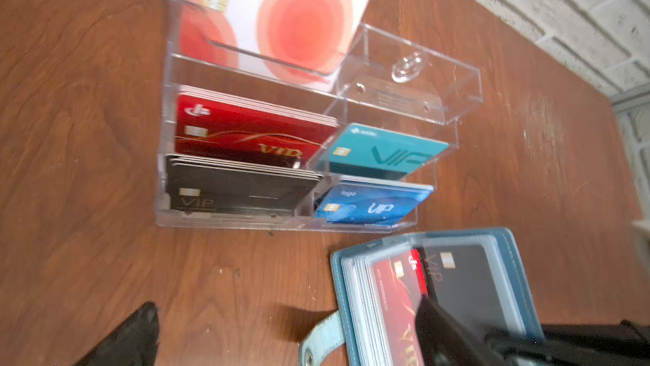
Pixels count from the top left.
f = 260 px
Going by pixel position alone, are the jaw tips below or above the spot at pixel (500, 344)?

The jaw tips appear above the spot at pixel (500, 344) in the photo.

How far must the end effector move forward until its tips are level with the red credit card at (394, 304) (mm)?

I'd say 70 mm.

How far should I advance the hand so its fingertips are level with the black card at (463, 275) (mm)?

I'd say 75 mm.

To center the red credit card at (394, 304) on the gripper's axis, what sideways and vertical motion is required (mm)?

It's 83 mm to the right and 90 mm down in the gripper's frame.

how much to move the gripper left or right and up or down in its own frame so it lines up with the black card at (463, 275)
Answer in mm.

Aligning the claw with the black card at (463, 275) in the gripper's own frame takes 132 mm to the right and 68 mm down.

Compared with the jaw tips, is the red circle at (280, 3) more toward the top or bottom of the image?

The red circle at (280, 3) is nearer the top of the image than the jaw tips.

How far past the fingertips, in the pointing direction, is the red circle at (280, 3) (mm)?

Something like 87 mm.

